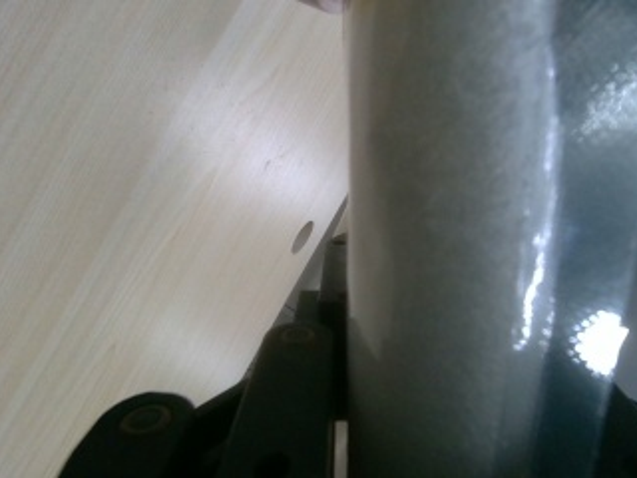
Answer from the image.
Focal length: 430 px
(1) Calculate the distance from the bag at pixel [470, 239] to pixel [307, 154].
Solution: About 41.4 cm.
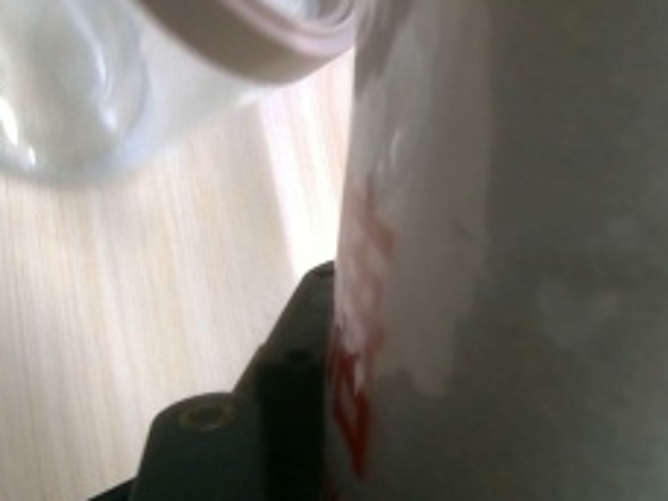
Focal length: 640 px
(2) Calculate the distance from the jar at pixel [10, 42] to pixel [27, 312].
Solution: About 7.8 cm.
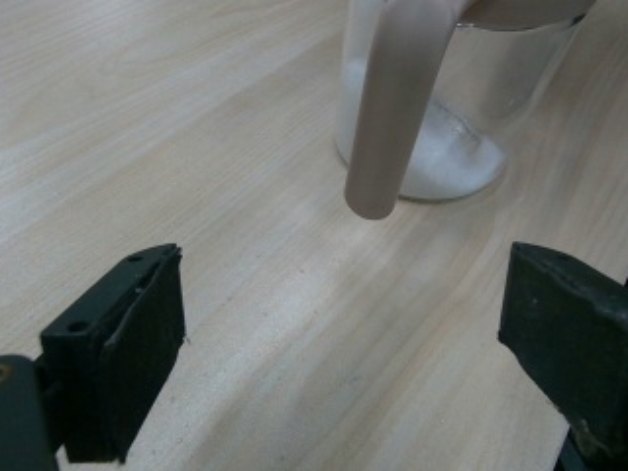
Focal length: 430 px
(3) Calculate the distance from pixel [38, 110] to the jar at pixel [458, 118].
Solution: About 19.4 cm.
